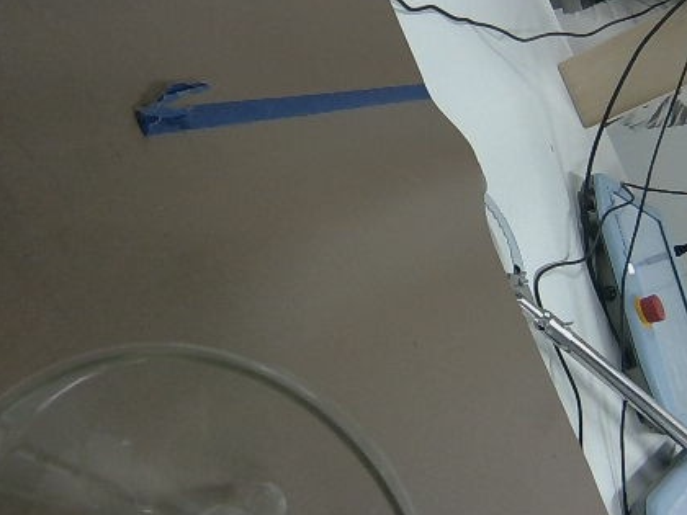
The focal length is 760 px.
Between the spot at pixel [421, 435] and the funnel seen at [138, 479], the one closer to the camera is the funnel seen at [138, 479].
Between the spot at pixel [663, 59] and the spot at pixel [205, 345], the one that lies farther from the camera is the spot at pixel [663, 59].
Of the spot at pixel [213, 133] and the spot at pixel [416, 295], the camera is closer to the spot at pixel [213, 133].
